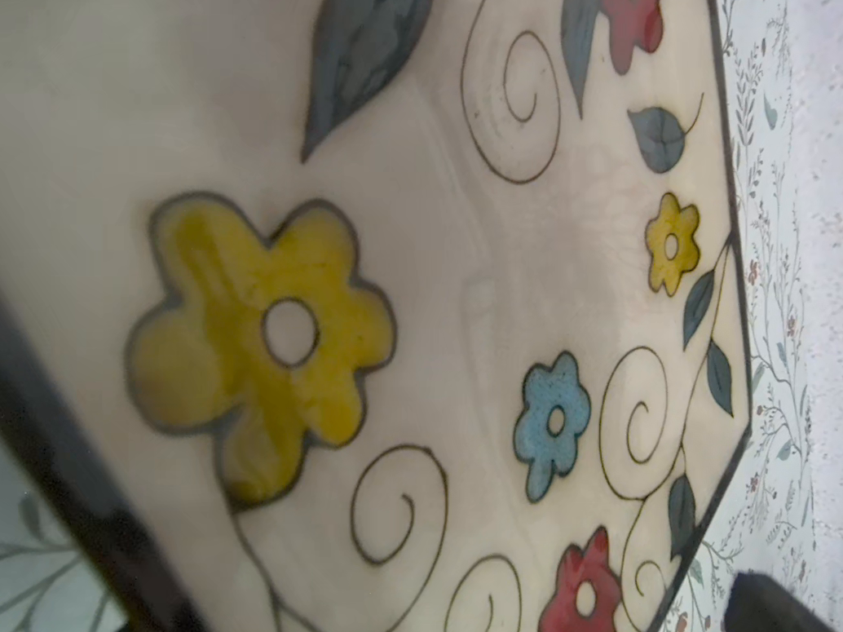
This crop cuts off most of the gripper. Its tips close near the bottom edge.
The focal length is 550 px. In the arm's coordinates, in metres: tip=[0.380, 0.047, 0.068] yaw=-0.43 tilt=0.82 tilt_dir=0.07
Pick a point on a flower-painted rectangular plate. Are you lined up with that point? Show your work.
Flower-painted rectangular plate: pixel (272, 148)
Going straight down, the gripper lands at: (376, 541)
Gap right in the image ≈ -0.020 m
Gap up in the image ≈ 0.073 m
Image right, in the arm's axes = (cos(yaw), sin(yaw)) = (cos(-0.43), sin(-0.43)) = (0.909, -0.417)
Image up, in the arm's axes = (-sin(yaw), cos(yaw)) = (0.417, 0.909)
Move = gap right × image right + gap up × image up = -0.020 × (0.909, -0.417) + 0.073 × (0.417, 0.909) = (0.012, 0.075) m
New position = tip + move = (0.380, 0.047) + (0.012, 0.075) = (0.392, 0.122) m
Distance to move = √(0.012² + 0.075²) = 0.076 m
Lined up (within 0.02 m)? 0.076 ≥ 0.02, so no
